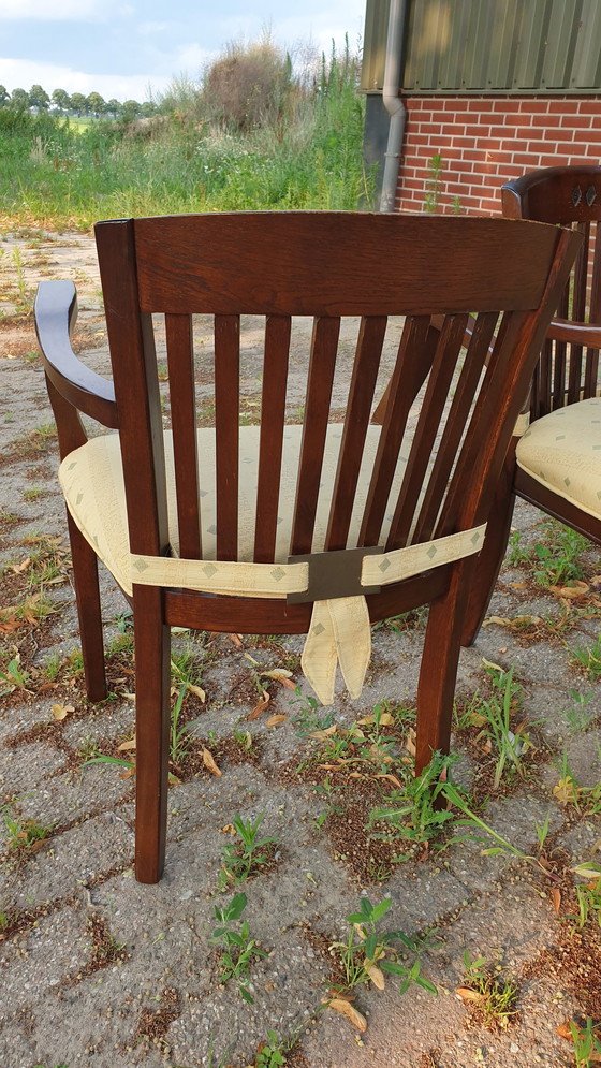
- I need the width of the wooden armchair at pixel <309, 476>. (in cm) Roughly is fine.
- 63 centimetres
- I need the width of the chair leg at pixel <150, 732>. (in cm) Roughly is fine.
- 4 centimetres
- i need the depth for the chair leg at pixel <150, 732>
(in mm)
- 1415 millimetres
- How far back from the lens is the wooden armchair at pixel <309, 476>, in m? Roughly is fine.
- 1.25 metres
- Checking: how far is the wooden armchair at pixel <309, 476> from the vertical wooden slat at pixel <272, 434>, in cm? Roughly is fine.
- 7 centimetres
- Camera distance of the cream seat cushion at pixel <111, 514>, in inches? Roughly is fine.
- 56 inches
